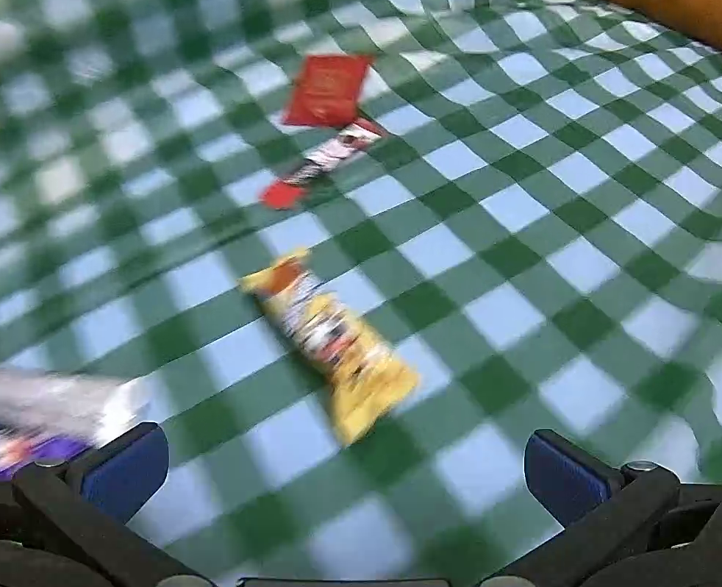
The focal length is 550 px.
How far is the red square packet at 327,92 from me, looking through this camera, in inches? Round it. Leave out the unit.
16
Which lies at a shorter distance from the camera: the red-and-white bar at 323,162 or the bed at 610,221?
bed
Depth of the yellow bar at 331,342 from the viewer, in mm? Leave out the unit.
236
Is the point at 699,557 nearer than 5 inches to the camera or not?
yes
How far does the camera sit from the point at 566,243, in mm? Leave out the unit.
283
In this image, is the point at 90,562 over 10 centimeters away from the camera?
no
